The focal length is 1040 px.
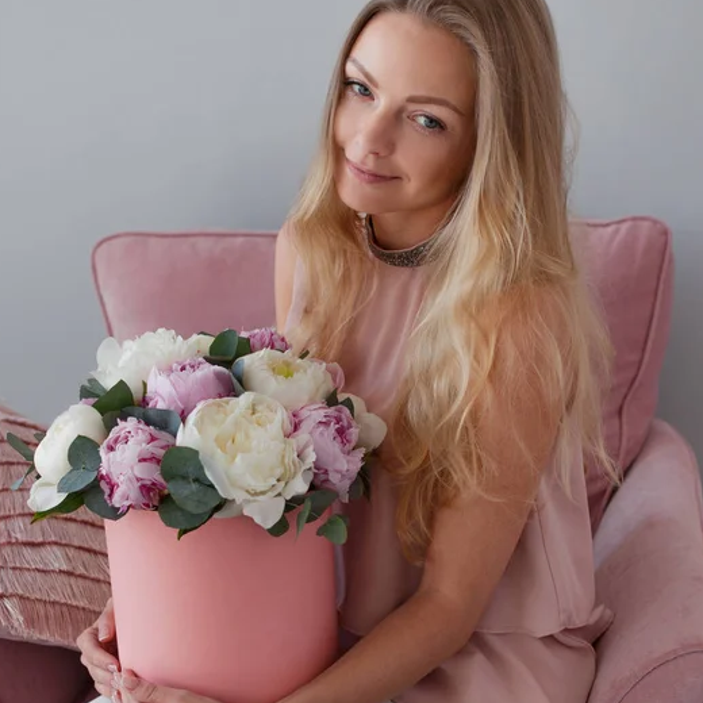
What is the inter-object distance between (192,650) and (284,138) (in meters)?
1.15

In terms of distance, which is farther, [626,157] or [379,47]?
[626,157]

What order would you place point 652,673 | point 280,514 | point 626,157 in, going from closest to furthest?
point 280,514, point 652,673, point 626,157

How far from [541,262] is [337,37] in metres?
0.82

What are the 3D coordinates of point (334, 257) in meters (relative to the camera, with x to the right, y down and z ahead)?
(-0.02, -0.13, 1.49)

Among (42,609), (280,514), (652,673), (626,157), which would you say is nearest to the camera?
(280,514)

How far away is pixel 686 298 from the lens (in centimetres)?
195

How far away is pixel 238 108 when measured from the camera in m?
1.99

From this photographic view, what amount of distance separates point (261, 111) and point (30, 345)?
2.33 ft

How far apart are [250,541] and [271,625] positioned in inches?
4.3

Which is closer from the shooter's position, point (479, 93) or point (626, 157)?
point (479, 93)

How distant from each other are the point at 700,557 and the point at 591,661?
206 millimetres

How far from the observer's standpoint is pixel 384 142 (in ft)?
4.17

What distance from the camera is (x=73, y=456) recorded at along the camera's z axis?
3.36 ft

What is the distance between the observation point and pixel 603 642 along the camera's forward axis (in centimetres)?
140

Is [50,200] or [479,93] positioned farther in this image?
[50,200]

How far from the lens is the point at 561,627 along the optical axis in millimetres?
1334

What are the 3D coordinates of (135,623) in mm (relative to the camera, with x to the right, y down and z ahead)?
(-230, 291, 1117)

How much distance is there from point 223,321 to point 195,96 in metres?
0.49

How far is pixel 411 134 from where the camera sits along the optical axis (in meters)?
1.28

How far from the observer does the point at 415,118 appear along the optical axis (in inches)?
49.9

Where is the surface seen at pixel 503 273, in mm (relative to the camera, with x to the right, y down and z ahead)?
(185, -95, 1271)

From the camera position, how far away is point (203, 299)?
1.77m
